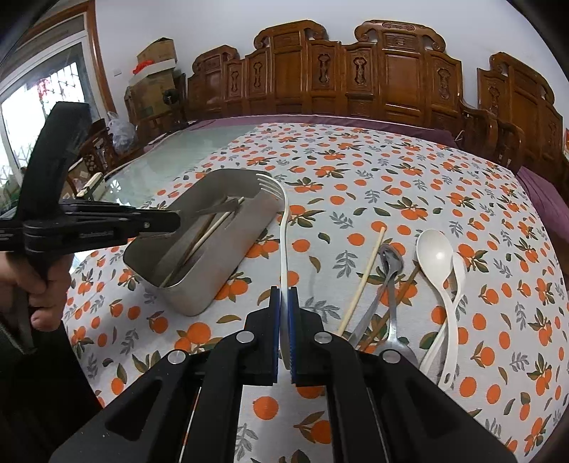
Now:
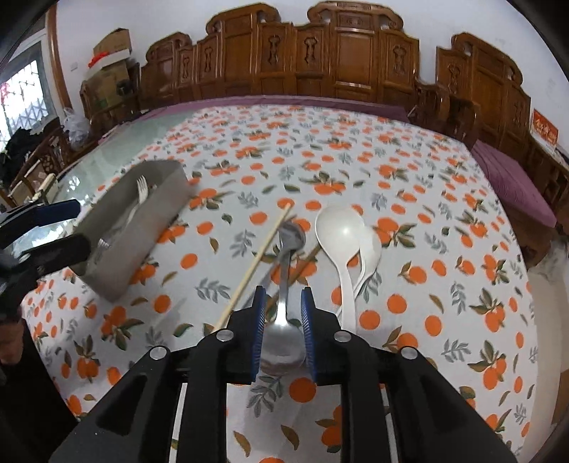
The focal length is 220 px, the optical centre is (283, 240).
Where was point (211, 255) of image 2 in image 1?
[314, 273]
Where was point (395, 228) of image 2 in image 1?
[472, 253]
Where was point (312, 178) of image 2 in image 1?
[397, 203]
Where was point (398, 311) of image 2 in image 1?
[480, 328]
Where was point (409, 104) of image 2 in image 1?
[455, 128]
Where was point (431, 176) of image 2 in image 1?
[491, 205]
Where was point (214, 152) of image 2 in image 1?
[291, 168]
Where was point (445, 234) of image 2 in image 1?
[509, 260]
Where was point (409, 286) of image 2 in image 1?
[487, 306]
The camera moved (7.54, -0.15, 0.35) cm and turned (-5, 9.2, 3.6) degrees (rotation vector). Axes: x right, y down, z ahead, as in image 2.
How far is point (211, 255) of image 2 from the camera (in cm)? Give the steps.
Match in image 1: (314, 273)
Lens distortion: small
Without the rotation = (314, 273) rotated by (5, -9.2, -3.6) degrees = (280, 252)
Shift in x = 280 − 211 = 69 px
Pixels from centre = 280 − 283 = -3 px
Depth = (focal length × move right − pixels from centre × move ahead) ÷ shift = (220 × 7.54 − (-3) × 0.35) ÷ 69 = (1658.8 − (-1.05)) ÷ 69 = 1659.85 ÷ 69 = 24.1 cm
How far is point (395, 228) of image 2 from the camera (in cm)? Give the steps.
Match in image 1: (472, 253)
Lens distortion: too large to triangulate
Estimated depth ≈ 23.9 cm
